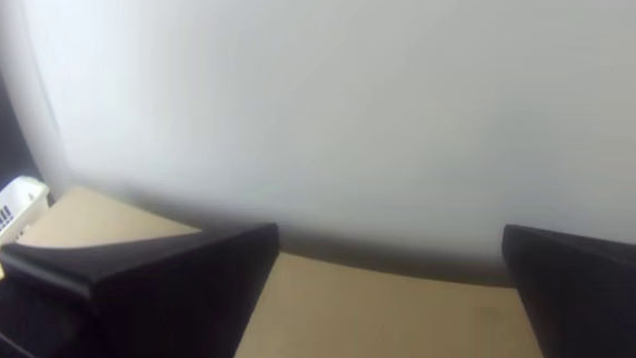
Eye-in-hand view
The front-to-back separation from the spot at (437,58) back to the spot at (192,163) is 31.0 centimeters.
The front-to-back separation from the spot at (331,311) back to the spot at (390,177) is 8.7 centimeters.
Relative to the camera, the spot at (207,40) sits at a depth of 52.6 centimeters.
As far as I can tell, the spot at (584,203) is 41.6 centimeters from the camera.
Relative to the camera, the spot at (314,130) sits at a depth of 53.2 centimeters.
Between the spot at (437,58) and the spot at (584,203), the distance is 28.9 centimeters.
